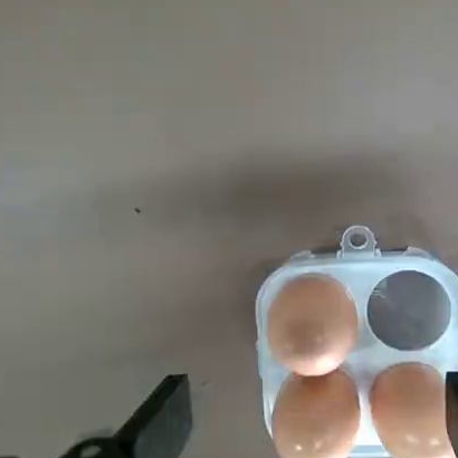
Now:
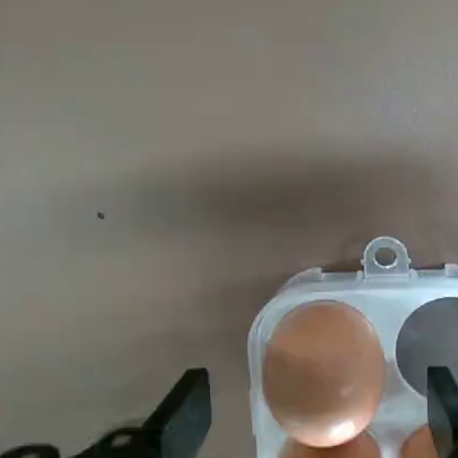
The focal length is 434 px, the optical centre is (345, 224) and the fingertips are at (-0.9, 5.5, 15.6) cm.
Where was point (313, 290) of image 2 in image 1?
[304, 265]
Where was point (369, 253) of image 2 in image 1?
[345, 237]
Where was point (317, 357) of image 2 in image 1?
[307, 314]
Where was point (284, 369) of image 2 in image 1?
[283, 324]
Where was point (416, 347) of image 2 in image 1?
[382, 308]
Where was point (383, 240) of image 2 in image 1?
[356, 228]
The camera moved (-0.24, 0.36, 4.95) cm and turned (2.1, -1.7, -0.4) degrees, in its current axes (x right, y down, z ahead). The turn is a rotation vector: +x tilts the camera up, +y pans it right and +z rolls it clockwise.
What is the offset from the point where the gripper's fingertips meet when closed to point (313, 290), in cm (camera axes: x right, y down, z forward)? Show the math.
In image 1: (304, 265)
Lens distortion: small
With the camera's turn undone = (304, 265) rotated by (-2.1, 1.7, 0.4) degrees = (316, 281)
Disparity in y = 281 - 290 = -9 px, too small to triangulate
Estimated depth: about 15.2 cm
Right of the camera = (x - centre x) * depth / focal length = (313 - 345) * 15.2 / 434 = -1.1 cm
Down from the camera = (y - centre y) * depth / focal length = (290 - 224) * 15.2 / 434 = 2.3 cm
From the fingertips = (right, down, depth) - fingertips = (-1.1, 2.3, 15.2) - (-0.9, 5.5, 15.6) = (-0.2, -3.2, -0.4) cm
If I closed now, would that point be between the fingertips? no
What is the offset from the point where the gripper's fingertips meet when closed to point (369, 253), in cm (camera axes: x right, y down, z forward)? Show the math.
In image 1: (345, 237)
Lens distortion: small
With the camera's turn undone = (345, 237) rotated by (-2.1, 1.7, 0.4) degrees = (358, 253)
Disparity in x = 358 - 369 = -11 px
Pixels from centre = 358 - 345 = 13 px
Depth = (focal length * move right - pixels from centre * move ahead) / disparity = (434 * (-0.24) - 13 * 4.95) / (-11) = (-104.16 - 64.35) / (-11) = -168.51 / (-11) = 15.3 cm
Right of the camera = (x - centre x) * depth / focal length = (369 - 345) * 15.3 / 434 = 0.8 cm
Down from the camera = (y - centre y) * depth / focal length = (253 - 224) * 15.3 / 434 = 1.0 cm
From the fingertips = (right, down, depth) - fingertips = (0.8, 1.0, 15.3) - (-0.9, 5.5, 15.6) = (1.7, -4.5, -0.3) cm
If I closed now, would that point be between the fingertips? no
